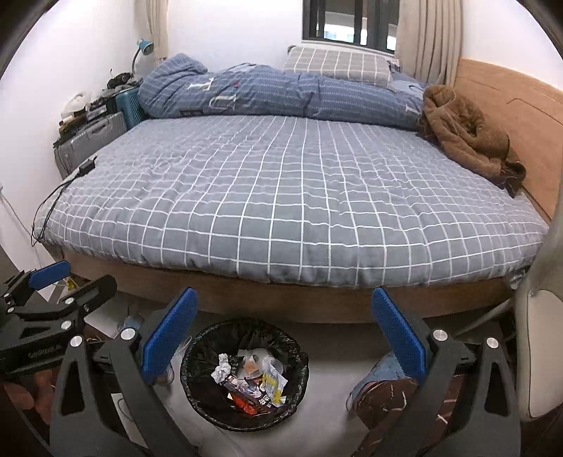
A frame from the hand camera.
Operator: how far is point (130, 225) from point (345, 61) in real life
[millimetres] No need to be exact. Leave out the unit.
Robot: 1264
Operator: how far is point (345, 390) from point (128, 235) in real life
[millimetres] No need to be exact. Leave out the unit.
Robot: 741
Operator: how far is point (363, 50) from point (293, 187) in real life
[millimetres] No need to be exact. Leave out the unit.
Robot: 1337
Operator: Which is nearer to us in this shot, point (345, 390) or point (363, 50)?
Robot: point (345, 390)
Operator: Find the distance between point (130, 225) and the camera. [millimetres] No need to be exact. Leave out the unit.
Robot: 349
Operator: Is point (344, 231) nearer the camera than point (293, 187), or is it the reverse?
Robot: point (344, 231)
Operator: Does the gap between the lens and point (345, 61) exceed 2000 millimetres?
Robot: No.
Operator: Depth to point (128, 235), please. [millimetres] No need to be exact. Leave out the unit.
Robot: 344
